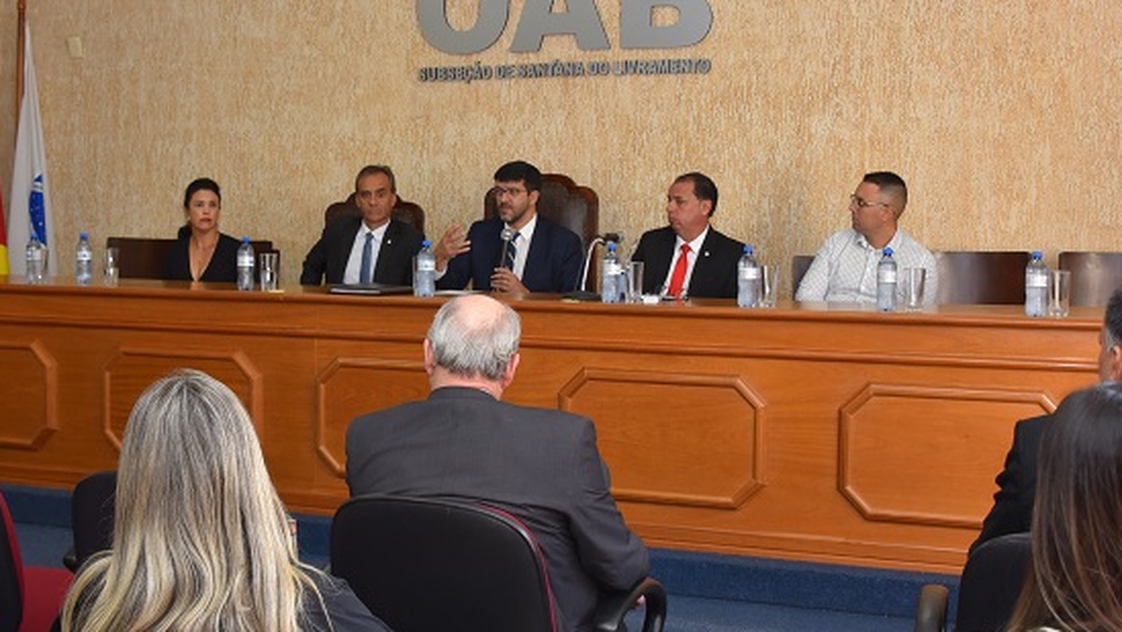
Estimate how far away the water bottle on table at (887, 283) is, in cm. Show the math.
Edge pixels: (887, 247), (887, 312)
Physical size ≈ 21.6 cm
Apparent size = 312 - 247 = 65 px
Focal length ≈ 1420 px
Depth = focal length · physical size / apparent size = 1420 · 21.6 / 65 = 471.9 cm
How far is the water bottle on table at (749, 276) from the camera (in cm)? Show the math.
Edge pixels: (750, 245), (749, 308)
Physical size ≈ 21.5 cm
Apparent size = √((750 - 749)² + (308 - 245)²) = 63 px
Depth = focal length · physical size / apparent size = 1420 · 21.5 / 63 = 484.6 cm
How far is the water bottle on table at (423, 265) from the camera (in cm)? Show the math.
Edge pixels: (425, 240), (425, 297)
Physical size ≈ 21.4 cm
Apparent size = 297 - 240 = 57 px
Depth = focal length · physical size / apparent size = 1420 · 21.4 / 57 = 533.1 cm
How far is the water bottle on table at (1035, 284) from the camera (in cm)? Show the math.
Edge pixels: (1038, 250), (1036, 317)
Physical size ≈ 21.5 cm
Apparent size = √((1038 - 1036)² + (317 - 250)²) = 67 px
Depth = focal length · physical size / apparent size = 1420 · 21.5 / 67 = 455.7 cm
